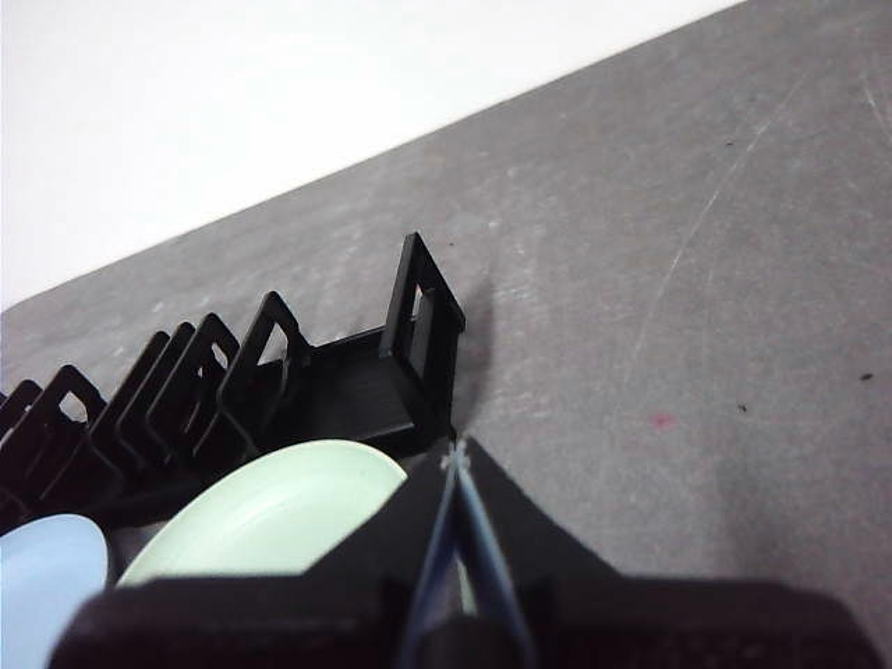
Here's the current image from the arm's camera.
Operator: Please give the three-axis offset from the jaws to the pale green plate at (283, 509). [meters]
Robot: Left 0.102 metres, down 0.161 metres and forward 0.195 metres
